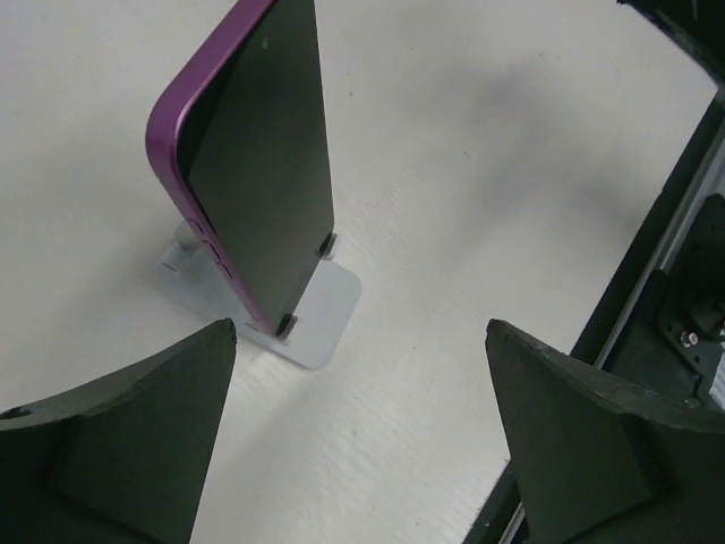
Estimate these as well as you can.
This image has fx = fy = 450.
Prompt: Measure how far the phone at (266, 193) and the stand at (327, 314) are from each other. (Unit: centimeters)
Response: 14.0

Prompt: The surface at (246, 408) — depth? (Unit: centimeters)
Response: 24.7

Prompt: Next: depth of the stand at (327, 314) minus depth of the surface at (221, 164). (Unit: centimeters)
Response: 16.2

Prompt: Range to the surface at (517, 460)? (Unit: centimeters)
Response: 12.0

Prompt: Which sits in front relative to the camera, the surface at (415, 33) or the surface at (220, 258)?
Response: surface at (220, 258)

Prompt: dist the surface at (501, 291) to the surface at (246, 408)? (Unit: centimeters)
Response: 20.0

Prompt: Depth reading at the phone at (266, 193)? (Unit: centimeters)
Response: 14.7

